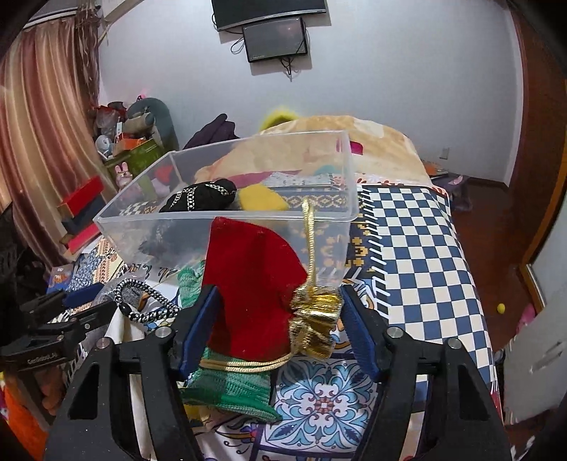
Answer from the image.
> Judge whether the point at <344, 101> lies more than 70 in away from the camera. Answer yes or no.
No
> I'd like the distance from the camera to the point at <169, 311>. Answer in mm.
~141 mm
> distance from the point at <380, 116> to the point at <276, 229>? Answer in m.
~1.573 m
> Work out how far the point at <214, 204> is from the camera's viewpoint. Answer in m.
~0.229 m
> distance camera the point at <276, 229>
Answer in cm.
~12.8 cm
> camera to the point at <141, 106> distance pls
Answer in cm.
~132.9 cm
